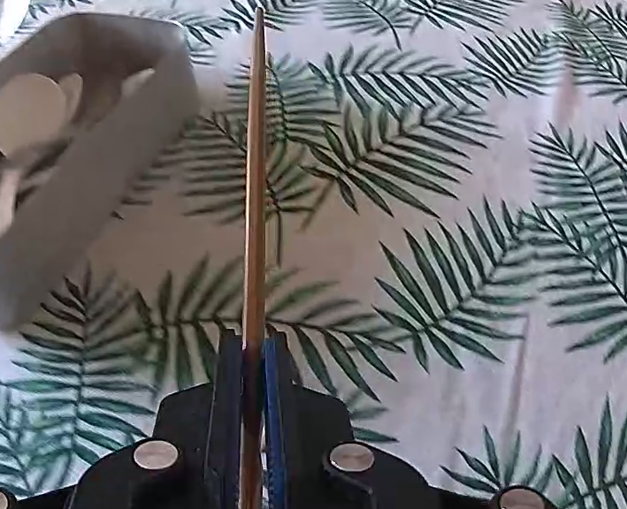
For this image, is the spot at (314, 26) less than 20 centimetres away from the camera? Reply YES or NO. NO
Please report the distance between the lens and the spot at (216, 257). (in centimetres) 26.7
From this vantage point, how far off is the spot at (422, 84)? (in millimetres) 352
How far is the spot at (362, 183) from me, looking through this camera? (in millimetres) 297
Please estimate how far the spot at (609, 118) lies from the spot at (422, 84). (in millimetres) 138
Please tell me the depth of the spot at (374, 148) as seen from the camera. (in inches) 12.3
